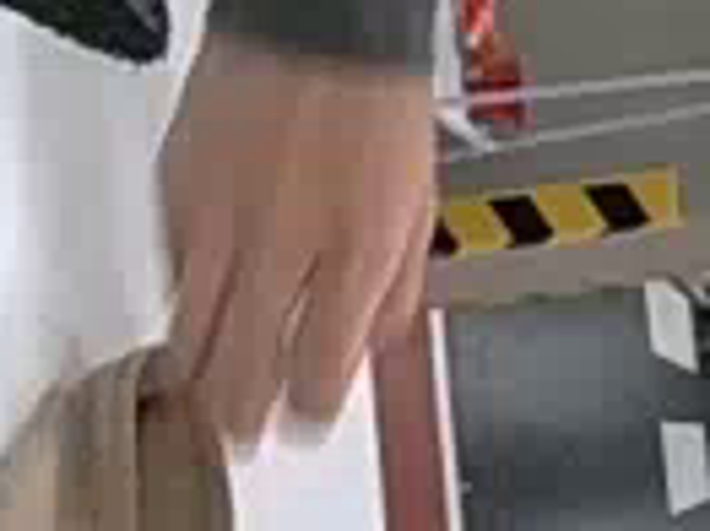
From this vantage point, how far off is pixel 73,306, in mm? 446
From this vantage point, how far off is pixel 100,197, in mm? 473
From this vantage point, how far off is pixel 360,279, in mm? 396
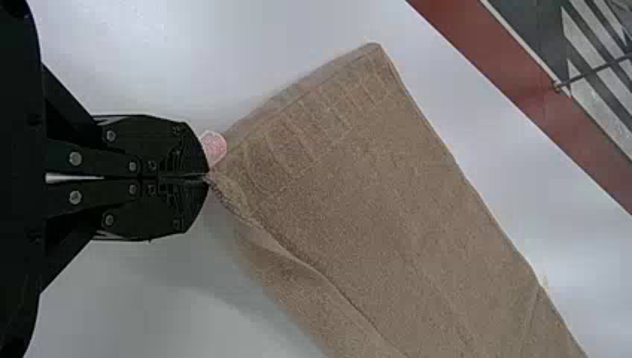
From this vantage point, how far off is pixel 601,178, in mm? 3019
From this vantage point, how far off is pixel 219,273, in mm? 238
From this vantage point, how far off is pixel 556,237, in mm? 525
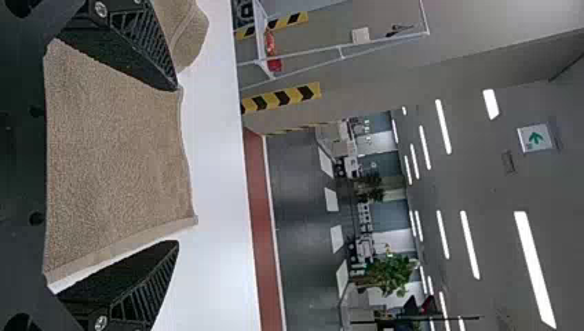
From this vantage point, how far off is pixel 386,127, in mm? 9875
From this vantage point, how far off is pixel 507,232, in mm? 4007
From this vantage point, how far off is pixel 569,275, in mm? 2807
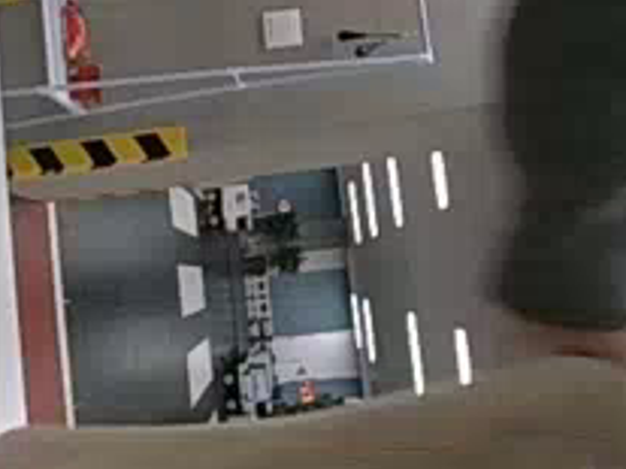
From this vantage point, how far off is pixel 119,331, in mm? 4152
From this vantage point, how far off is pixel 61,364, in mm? 2979
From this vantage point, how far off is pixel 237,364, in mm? 10050
